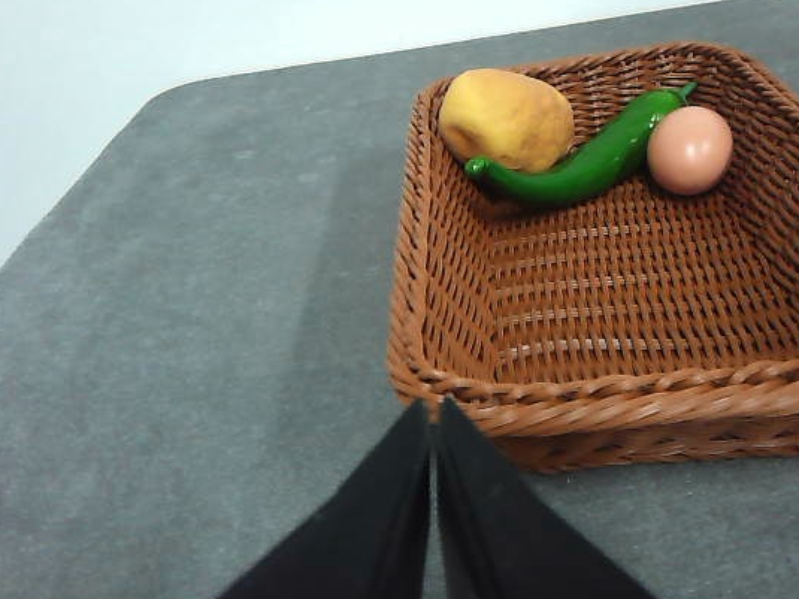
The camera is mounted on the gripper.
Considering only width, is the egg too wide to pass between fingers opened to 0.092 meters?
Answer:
no
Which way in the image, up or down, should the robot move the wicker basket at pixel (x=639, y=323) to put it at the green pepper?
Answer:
up
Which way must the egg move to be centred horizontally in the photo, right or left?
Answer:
left
